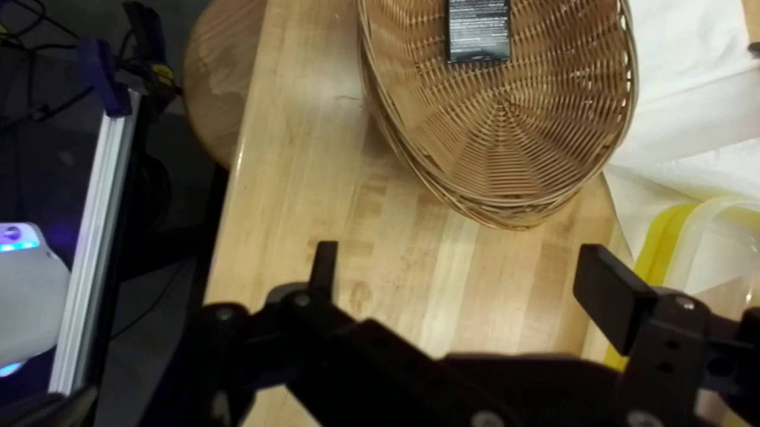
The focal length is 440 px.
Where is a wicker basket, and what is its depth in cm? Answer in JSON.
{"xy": [522, 130], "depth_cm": 33.2}
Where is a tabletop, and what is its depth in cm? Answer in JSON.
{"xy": [309, 149], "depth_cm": 35.3}
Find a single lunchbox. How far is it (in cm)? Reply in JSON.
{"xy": [667, 249], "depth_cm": 31.1}
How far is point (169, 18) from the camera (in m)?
1.12
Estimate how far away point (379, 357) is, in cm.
8.7
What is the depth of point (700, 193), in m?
0.34
